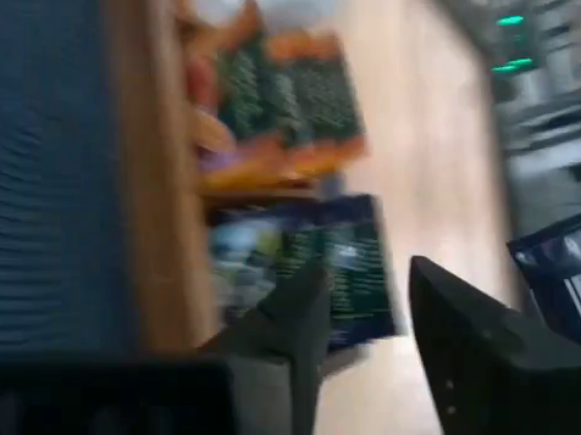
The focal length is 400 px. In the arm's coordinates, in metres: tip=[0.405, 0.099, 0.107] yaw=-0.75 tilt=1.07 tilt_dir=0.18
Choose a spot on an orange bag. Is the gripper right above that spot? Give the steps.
Orange bag: at (286, 93)
Going straight down, the gripper lands at: (227, 313)
Offset right in the picture ≈ 0.006 m
Offset up in the picture ≈ 0.100 m
Picture right, in the arm's axes = (cos(yaw), sin(yaw)) = (cos(-0.75), sin(-0.75)) = (0.732, -0.682)
Picture up, in the arm's axes = (-sin(yaw), cos(yaw)) = (0.682, 0.732)
Move = offset right × picture right + offset up × picture up = 0.006 × (0.732, -0.682) + 0.100 × (0.682, 0.732) = (0.073, 0.069) m
New position = tip + move = (0.405, 0.099) + (0.073, 0.069) = (0.478, 0.168) m
Distance to move = √(0.073² + 0.069²) = 0.100 m
Lined up (within 0.02 m)? 0.100 ≥ 0.02, so no
